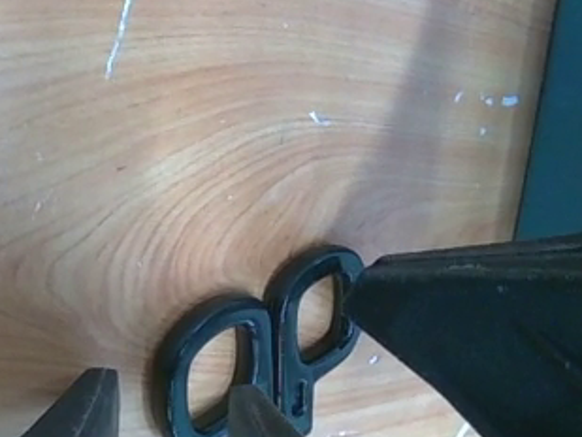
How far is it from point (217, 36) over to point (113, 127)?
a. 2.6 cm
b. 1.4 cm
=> a
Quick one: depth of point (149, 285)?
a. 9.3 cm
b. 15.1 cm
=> b
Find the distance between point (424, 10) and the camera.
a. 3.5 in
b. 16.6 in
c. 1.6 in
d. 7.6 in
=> d
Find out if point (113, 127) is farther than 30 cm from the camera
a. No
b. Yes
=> a
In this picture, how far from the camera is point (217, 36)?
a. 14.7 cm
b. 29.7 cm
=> a
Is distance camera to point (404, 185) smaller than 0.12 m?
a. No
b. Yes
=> a
